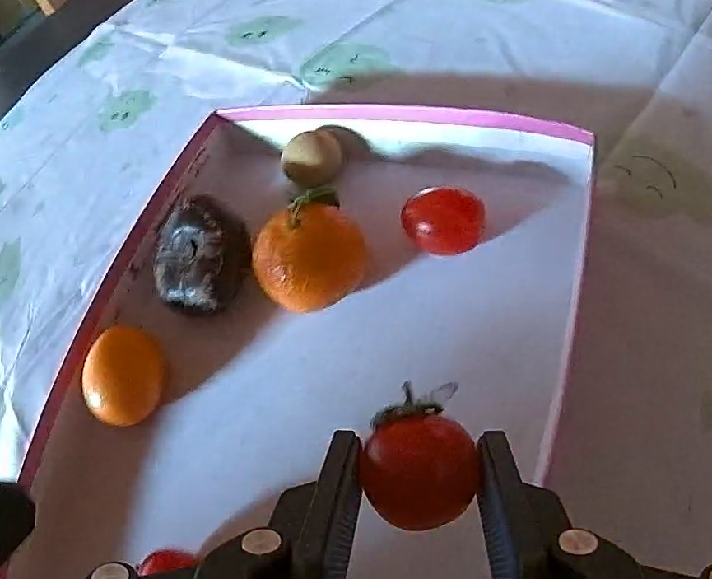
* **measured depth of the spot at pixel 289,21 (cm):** 33.8
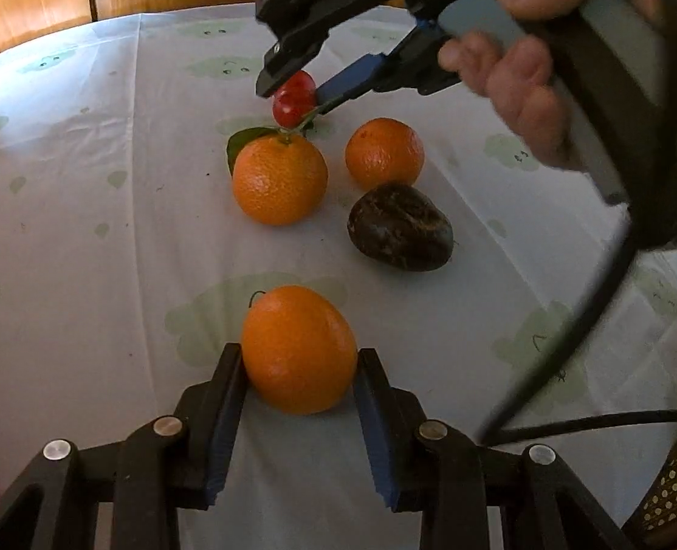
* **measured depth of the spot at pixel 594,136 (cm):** 7.4
